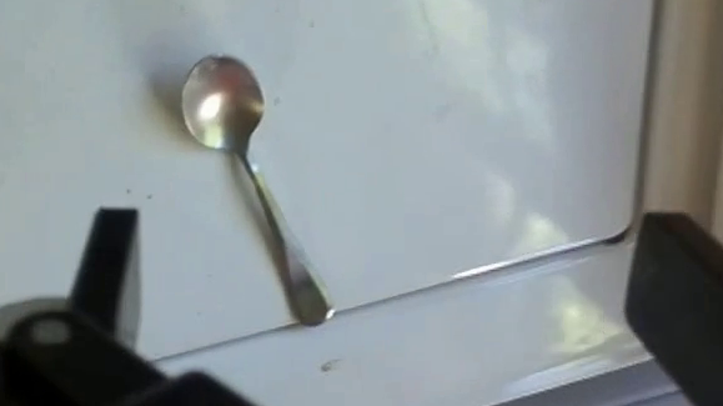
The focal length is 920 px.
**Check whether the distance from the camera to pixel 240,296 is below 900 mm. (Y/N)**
Y

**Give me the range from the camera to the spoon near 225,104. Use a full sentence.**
The estimated depth of the spoon near 225,104 from the camera is 395 mm.

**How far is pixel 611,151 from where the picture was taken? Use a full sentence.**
The camera sees pixel 611,151 at a depth of 510 mm.

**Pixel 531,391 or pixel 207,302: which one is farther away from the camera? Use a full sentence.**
Given pixel 531,391 and pixel 207,302, the farther one from the lens is pixel 531,391.

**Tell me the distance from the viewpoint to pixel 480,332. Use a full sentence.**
In camera coordinates, pixel 480,332 has a depth of 528 mm.

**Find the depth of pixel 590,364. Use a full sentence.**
The camera's distance to pixel 590,364 comes out to 577 mm.

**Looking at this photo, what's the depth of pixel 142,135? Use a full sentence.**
In this image, the depth of pixel 142,135 is roughly 391 mm.

